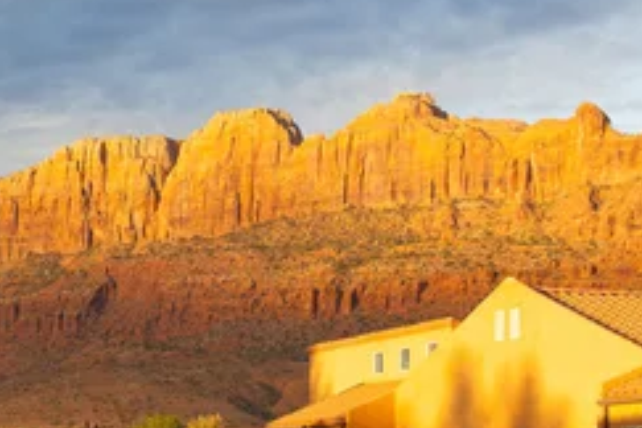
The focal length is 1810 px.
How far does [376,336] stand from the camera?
50.8m

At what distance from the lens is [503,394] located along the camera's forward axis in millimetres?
39313

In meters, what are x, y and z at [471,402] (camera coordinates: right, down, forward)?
(3.36, 4.23, 40.85)

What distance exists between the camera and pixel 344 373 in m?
52.8

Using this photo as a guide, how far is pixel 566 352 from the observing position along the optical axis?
37246 mm

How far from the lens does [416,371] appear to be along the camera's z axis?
1735 inches

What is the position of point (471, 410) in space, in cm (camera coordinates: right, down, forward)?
(336, 441, 4085)

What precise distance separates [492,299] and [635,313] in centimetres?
331

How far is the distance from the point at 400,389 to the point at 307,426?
2915 mm

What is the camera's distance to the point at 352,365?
5229 cm

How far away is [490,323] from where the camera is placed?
1582 inches

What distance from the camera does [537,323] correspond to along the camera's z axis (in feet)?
126

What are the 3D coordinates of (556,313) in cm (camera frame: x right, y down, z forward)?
(486, 205, 3786)

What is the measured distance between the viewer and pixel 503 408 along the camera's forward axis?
3928cm

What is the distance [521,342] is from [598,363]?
10.1ft
